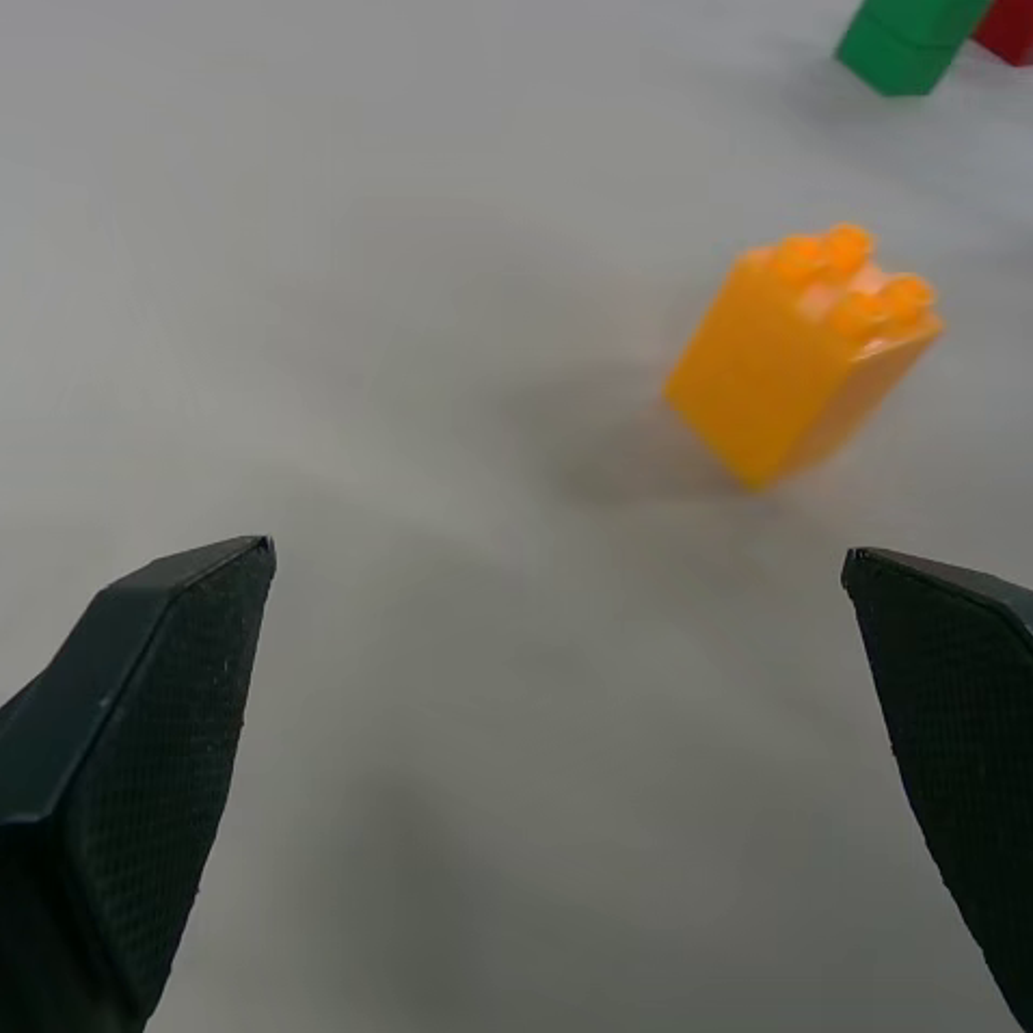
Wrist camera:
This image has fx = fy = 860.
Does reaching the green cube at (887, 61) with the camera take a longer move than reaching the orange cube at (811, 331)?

yes

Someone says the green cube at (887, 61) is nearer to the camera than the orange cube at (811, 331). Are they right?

no

